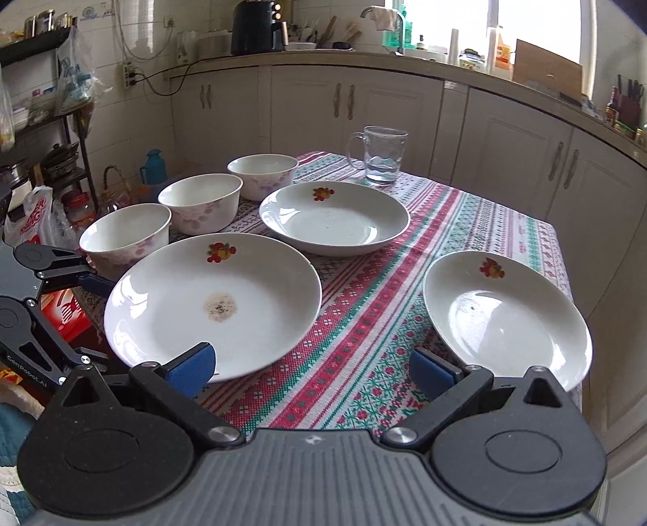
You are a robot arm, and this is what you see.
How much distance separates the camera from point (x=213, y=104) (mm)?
1380 mm

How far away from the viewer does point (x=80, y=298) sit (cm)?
27 cm

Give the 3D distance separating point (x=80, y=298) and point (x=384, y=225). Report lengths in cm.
38 cm

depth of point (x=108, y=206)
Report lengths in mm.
1149 mm

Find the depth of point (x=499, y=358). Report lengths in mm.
216 mm

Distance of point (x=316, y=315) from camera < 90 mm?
no

